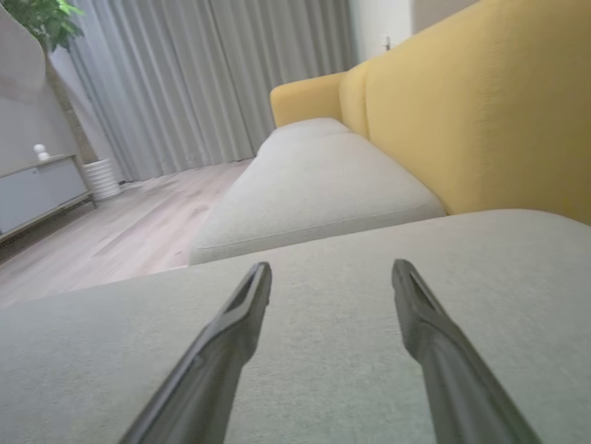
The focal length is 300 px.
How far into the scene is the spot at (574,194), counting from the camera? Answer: Relative to the camera, the spot at (574,194) sits at a depth of 498mm.
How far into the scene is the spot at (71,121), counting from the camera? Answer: Relative to the camera, the spot at (71,121) sits at a depth of 3065mm.
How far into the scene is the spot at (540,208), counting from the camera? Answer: Relative to the camera, the spot at (540,208) sits at a depth of 508mm.
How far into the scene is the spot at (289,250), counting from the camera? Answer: Relative to the camera, the spot at (289,250) sits at a depth of 446mm.
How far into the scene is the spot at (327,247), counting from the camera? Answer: Relative to the camera, the spot at (327,247) sits at a depth of 416mm.
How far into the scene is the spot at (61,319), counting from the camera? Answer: Relative to the camera, the spot at (61,319) sits at a depth of 391mm.
